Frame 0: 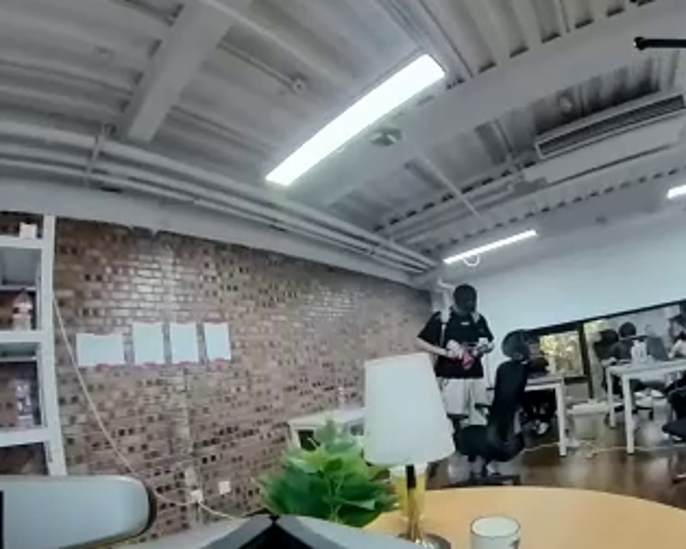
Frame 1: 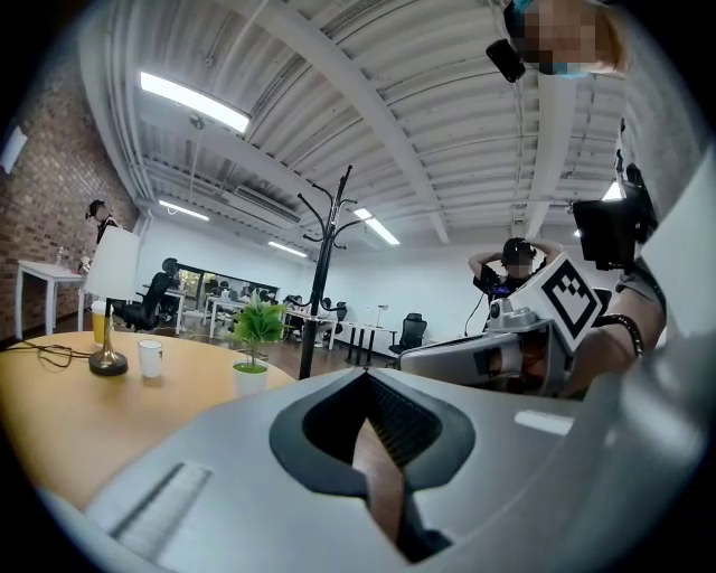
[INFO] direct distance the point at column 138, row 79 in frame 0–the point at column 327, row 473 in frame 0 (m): 2.4
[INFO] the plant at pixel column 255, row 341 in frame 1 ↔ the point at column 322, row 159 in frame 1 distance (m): 2.6
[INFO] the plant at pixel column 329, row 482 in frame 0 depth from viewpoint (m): 0.3
